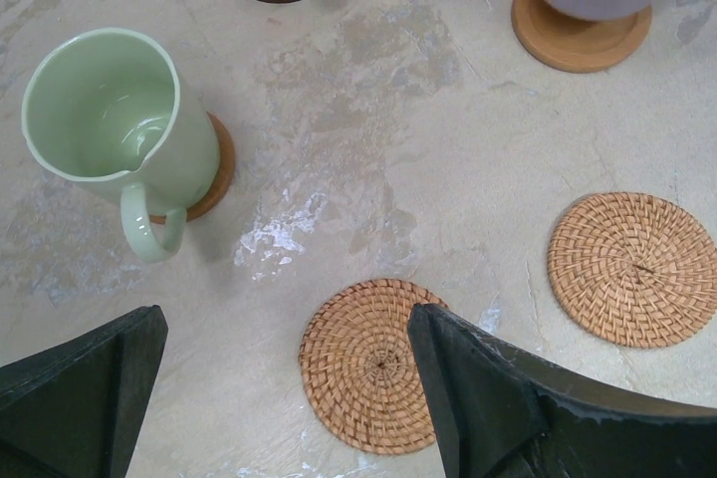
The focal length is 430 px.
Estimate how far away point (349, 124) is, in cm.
30.4
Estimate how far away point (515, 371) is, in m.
0.09
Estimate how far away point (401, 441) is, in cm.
25.9
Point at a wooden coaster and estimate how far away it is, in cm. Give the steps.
Position in the image: (580, 45)
Endpoints: (515, 34), (642, 40)
Apparent span = √((642 − 515)² + (40 − 34)²) = 127 px
Physical span ≈ 8.2 cm
Depth = focal length × physical span ÷ apparent span = 430 × 8.2 ÷ 127 = 27.8 cm
